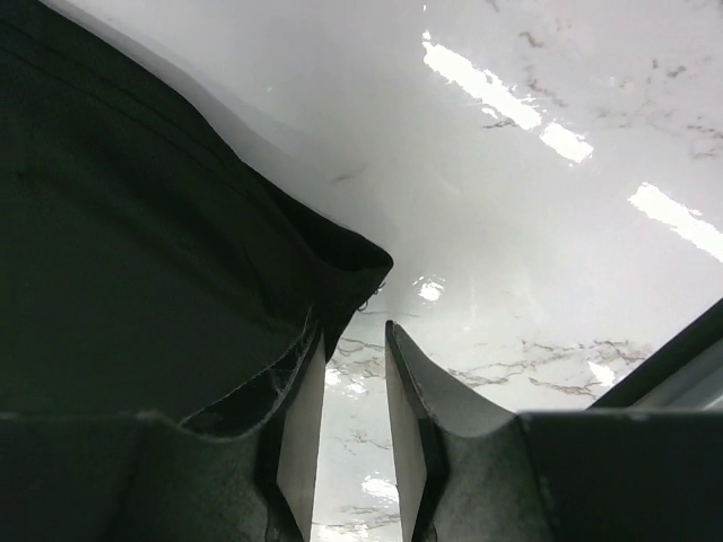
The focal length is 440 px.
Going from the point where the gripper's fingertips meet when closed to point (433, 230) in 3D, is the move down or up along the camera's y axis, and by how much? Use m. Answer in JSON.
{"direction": "up", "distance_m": 0.034}

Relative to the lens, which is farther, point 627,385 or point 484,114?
point 627,385

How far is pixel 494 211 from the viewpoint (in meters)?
0.135

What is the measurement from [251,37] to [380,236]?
6.5cm

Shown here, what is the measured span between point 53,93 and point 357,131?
85mm

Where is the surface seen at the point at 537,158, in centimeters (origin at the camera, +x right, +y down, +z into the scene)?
(5.1, -3.3, 12.6)

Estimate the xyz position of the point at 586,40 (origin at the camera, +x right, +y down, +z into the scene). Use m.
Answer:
(0.058, -0.059, 0.110)

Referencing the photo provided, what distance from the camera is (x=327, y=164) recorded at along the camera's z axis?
0.127 m

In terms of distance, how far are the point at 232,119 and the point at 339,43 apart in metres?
0.035

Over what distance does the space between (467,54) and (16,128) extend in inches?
5.00

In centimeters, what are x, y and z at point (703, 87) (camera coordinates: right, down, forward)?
(9.1, -4.9, 11.6)

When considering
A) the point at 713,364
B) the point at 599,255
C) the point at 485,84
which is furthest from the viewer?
the point at 713,364

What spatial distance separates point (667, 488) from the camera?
0.099 feet

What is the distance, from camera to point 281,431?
68 mm

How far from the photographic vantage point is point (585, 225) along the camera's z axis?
0.137 meters

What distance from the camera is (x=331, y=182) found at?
0.427 ft

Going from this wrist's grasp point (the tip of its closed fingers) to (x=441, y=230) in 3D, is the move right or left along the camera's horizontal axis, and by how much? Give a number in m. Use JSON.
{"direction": "right", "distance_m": 0.027}

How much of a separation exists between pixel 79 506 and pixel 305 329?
118 mm

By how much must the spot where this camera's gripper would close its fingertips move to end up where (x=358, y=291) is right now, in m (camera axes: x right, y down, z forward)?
(0.002, -0.014, 0.002)

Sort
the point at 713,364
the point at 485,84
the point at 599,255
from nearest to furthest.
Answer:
the point at 485,84, the point at 599,255, the point at 713,364

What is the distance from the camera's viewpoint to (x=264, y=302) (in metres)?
0.153

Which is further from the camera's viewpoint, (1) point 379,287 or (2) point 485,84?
(1) point 379,287

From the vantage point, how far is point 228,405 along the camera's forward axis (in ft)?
0.267

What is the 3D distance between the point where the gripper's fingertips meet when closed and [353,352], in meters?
0.018

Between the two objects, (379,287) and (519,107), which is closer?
(519,107)

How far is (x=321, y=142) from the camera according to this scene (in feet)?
0.408

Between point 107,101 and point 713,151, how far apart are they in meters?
0.172
